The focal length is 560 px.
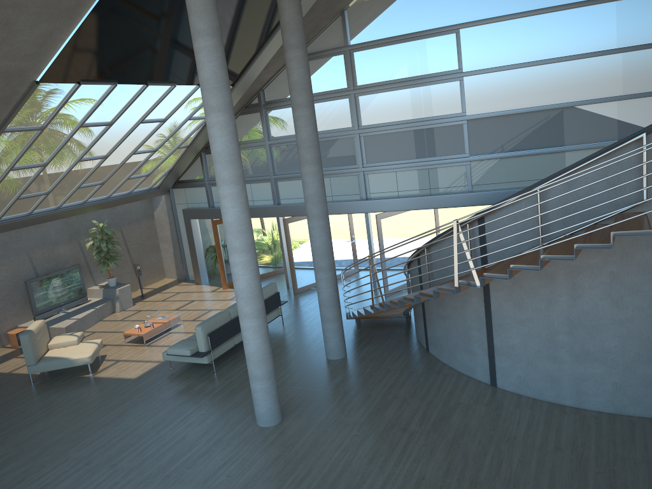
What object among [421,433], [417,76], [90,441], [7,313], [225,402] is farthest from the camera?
[7,313]

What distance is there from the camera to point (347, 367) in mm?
9641

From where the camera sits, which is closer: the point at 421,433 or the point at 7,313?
the point at 421,433

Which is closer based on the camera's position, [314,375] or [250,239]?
[250,239]

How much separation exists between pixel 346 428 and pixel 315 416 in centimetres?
62

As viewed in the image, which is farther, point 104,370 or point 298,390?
point 104,370

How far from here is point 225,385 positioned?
9.58 m

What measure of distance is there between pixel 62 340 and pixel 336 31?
8840 millimetres

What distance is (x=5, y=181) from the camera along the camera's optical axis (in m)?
10.6

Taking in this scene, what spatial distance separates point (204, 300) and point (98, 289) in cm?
295

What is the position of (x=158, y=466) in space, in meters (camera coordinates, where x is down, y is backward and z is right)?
(2.90, -7.39, -2.19)

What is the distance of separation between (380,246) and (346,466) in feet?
22.1

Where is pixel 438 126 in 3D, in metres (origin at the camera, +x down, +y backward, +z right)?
(-2.57, -12.31, 2.45)

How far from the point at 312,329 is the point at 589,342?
586 cm

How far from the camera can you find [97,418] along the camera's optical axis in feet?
29.5

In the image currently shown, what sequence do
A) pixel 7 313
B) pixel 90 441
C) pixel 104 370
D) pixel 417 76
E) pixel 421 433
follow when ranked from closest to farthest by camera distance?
pixel 421 433 → pixel 90 441 → pixel 104 370 → pixel 417 76 → pixel 7 313

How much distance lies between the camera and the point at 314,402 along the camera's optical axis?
28.1 feet

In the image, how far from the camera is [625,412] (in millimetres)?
7129

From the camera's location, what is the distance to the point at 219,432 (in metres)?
8.05

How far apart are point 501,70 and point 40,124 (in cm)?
878

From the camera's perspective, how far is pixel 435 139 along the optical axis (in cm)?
1242

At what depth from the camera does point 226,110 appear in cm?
719

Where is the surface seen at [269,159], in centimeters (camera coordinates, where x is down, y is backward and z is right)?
(-217, -1440, -145)
